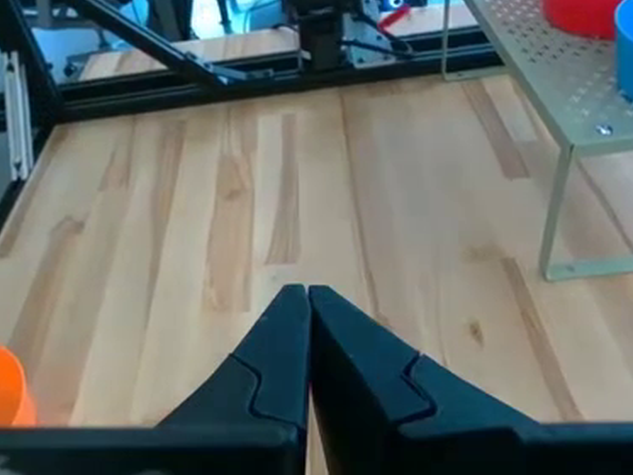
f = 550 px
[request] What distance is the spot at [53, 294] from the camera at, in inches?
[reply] 19.2 in
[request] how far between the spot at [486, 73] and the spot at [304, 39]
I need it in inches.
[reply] 8.7 in
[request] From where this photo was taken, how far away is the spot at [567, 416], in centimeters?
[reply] 37.5 cm
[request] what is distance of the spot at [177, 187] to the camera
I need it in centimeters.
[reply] 58.0 cm
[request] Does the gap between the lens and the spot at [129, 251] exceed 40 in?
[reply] no
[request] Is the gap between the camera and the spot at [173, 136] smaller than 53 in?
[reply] yes
